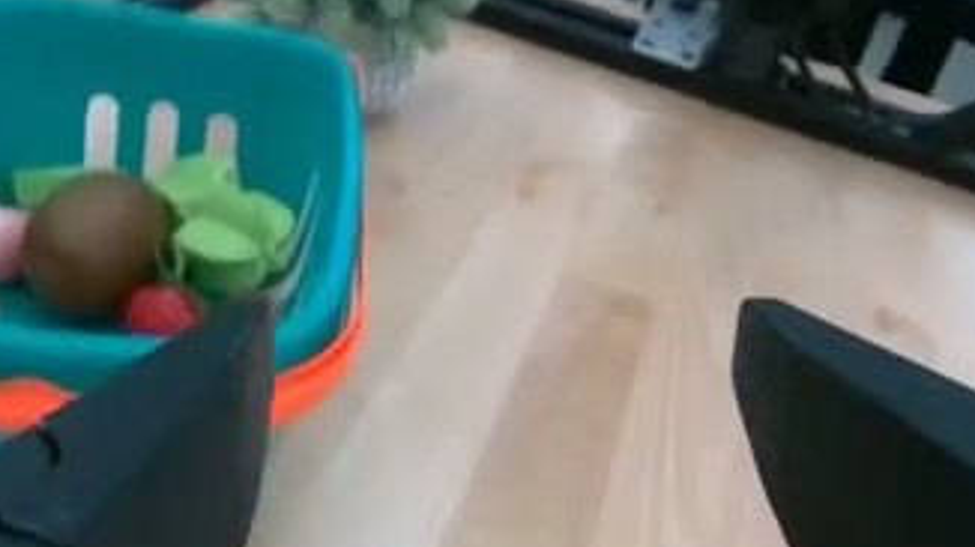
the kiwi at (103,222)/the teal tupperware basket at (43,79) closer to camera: The kiwi
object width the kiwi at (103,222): 0.06 m
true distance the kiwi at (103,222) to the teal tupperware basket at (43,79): 0.09 m
